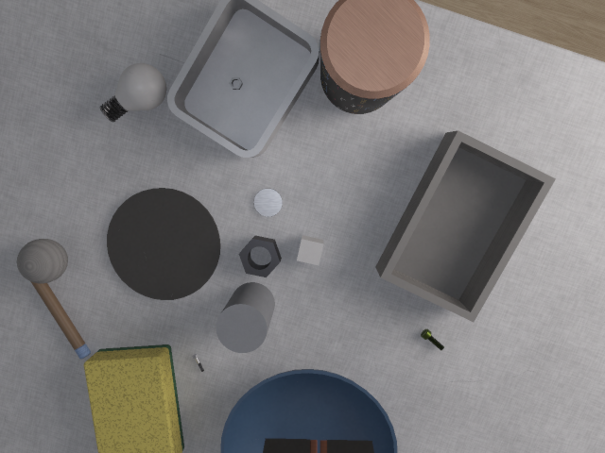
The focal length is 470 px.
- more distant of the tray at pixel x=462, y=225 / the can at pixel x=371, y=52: The tray.
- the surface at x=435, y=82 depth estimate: 15.7 in.
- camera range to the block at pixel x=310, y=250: 15.9 in.
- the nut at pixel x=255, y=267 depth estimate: 16.4 in.
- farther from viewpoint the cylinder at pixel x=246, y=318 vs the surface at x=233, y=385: The surface at x=233, y=385.
